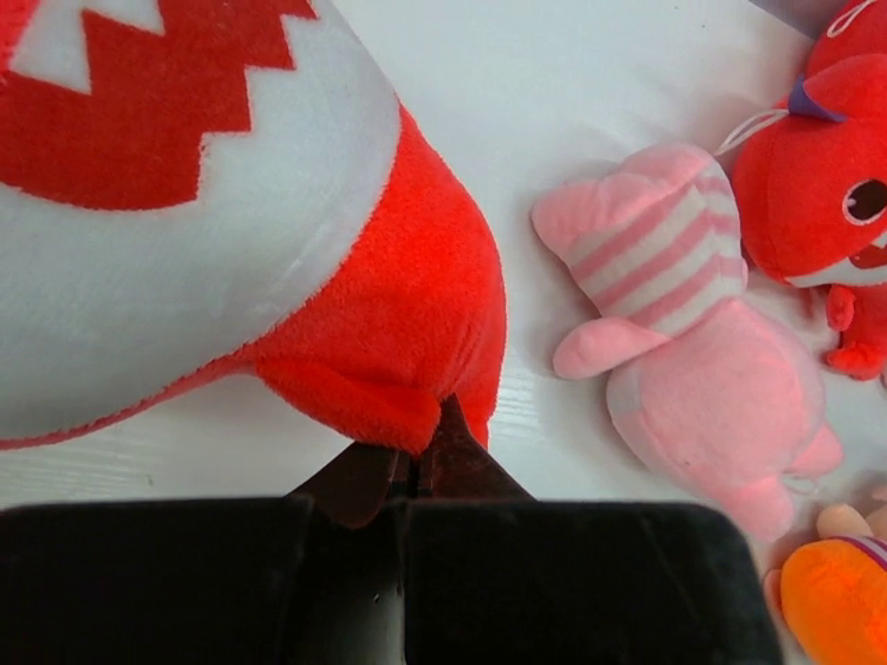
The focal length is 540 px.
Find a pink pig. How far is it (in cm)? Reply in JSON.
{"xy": [715, 394], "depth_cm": 24.1}
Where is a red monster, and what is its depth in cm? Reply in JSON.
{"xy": [811, 172], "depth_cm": 28.2}
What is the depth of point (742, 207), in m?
0.32
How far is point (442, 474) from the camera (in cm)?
8.6
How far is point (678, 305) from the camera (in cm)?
24.9
